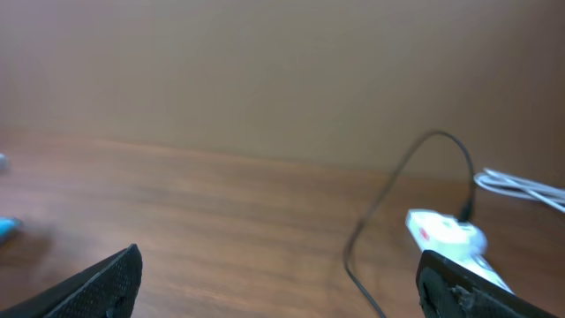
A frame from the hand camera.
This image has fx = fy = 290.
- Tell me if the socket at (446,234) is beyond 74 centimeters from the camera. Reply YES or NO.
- NO
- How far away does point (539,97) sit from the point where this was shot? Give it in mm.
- 510 millimeters
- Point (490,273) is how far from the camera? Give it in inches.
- 13 inches
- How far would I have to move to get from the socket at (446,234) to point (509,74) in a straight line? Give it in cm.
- 36 centimeters
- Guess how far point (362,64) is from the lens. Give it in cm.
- 54 centimeters
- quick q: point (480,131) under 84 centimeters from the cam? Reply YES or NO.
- YES
